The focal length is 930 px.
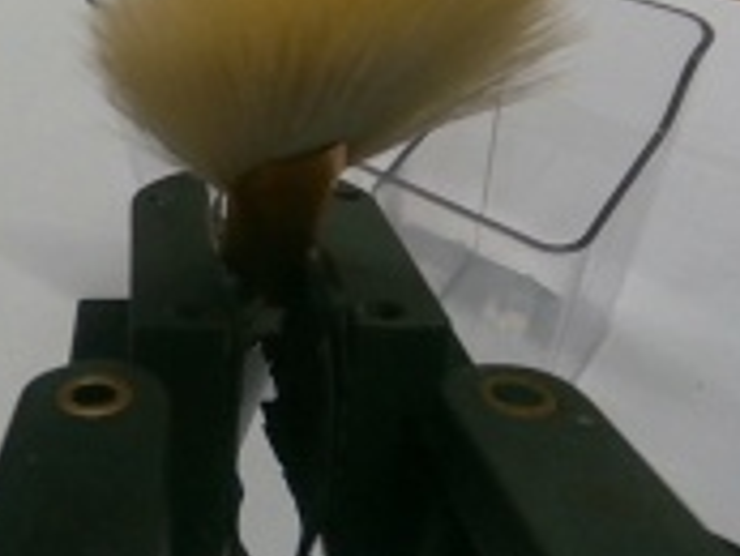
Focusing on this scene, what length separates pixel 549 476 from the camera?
0.068 meters

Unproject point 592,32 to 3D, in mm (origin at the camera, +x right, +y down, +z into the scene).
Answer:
(49, -56, 221)

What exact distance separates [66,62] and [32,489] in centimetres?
32.7

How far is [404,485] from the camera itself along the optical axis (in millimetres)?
82

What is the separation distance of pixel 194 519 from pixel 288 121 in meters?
0.035

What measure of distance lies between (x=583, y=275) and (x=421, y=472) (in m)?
0.125

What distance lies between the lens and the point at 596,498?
0.217 ft

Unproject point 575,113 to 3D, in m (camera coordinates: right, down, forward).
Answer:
(0.049, -0.041, 0.244)

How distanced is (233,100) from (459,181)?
0.197m

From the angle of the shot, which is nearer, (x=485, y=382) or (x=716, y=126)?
(x=485, y=382)

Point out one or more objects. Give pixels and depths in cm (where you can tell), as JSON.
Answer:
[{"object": "clear organizer", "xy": [622, 156]}, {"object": "brush", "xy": [335, 19], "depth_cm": 7.7}]

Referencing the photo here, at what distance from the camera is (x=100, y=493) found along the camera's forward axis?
61mm

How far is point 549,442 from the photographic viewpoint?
0.235ft

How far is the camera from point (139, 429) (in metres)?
0.068

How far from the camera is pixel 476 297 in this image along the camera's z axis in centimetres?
20.9

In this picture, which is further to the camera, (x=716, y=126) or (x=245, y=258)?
(x=716, y=126)

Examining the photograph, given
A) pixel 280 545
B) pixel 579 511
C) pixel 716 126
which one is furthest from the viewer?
pixel 716 126

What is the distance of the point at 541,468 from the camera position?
68mm
